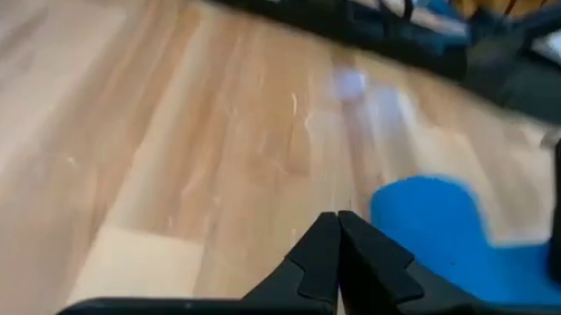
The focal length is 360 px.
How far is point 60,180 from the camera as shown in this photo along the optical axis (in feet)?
0.50

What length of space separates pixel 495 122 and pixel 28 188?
0.35 m

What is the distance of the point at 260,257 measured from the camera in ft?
0.50

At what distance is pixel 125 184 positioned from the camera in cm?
16.0

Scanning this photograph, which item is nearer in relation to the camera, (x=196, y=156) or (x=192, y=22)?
(x=196, y=156)

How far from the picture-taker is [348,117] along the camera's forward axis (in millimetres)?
252

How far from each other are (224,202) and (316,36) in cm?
21.8

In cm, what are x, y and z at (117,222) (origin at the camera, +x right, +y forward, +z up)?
(-6.5, 14.6, -2.6)

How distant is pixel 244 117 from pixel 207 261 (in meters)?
0.10

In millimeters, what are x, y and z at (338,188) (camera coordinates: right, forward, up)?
(32, 198, -17)

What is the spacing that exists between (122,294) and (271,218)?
0.07 meters

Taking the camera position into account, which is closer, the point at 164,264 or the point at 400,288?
the point at 400,288

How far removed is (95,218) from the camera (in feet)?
0.48

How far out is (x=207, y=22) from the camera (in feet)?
0.96

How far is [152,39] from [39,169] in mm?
129

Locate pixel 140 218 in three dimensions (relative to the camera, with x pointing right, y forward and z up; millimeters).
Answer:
(-58, 151, -25)

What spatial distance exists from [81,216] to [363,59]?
268mm

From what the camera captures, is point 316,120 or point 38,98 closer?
point 38,98

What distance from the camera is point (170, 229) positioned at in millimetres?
151

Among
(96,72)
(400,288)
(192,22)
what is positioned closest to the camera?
(400,288)

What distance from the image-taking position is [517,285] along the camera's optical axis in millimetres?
183

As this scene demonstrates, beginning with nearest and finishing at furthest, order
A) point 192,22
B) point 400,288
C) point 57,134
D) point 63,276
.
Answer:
1. point 400,288
2. point 63,276
3. point 57,134
4. point 192,22

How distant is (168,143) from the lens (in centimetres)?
18.5
